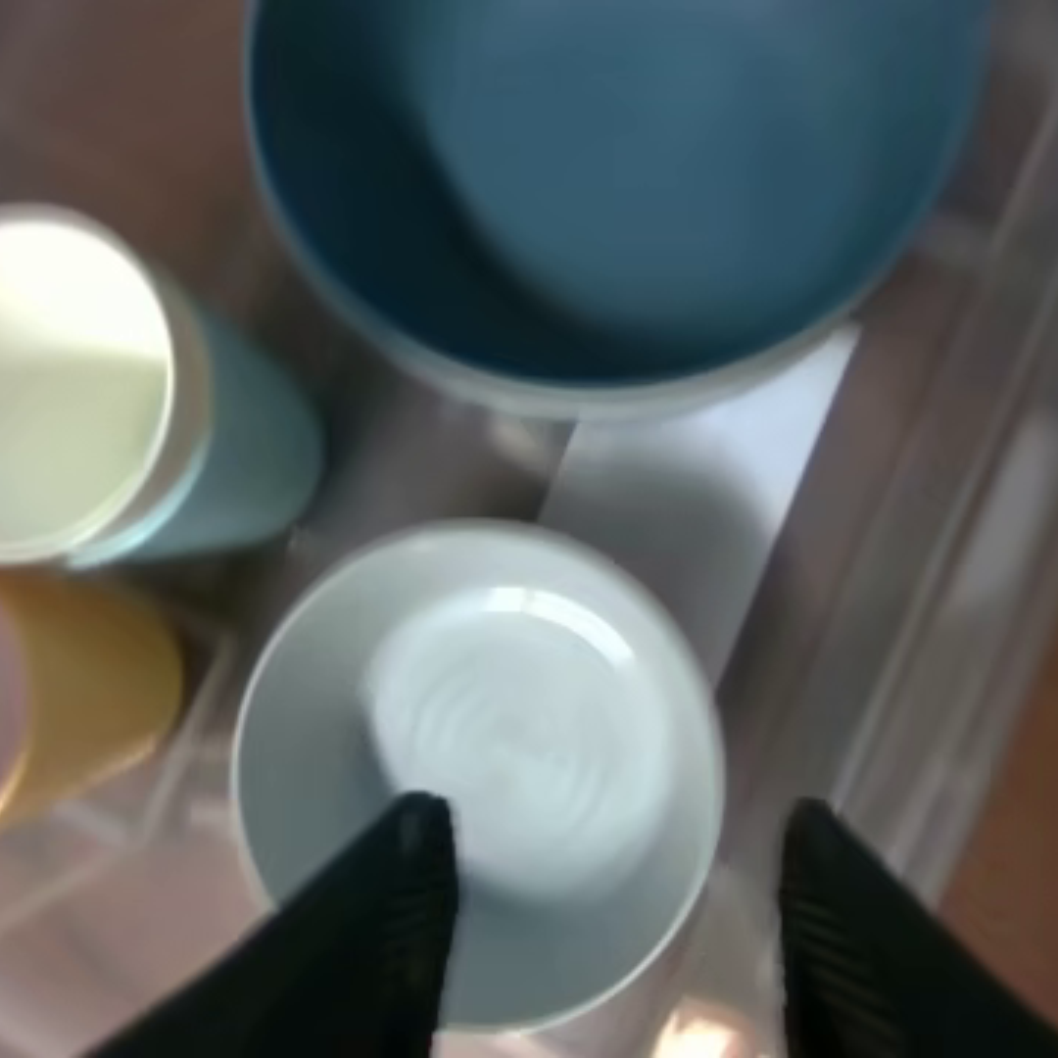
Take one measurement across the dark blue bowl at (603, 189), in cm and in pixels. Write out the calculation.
Real size ≈ 15.2 cm
Opposite edges: (268, 195), (933, 195)
Size in pixels = 933 − 268 = 665 px
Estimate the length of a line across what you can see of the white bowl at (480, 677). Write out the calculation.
Real size ≈ 12.2 cm
Opposite edges: (285, 620), (690, 907)
Size in pixels = √((690 − 285)² + (907 − 620)²) = 496 px
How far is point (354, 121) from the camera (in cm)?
25.7
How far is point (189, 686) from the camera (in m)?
0.311
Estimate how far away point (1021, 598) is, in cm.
28.6
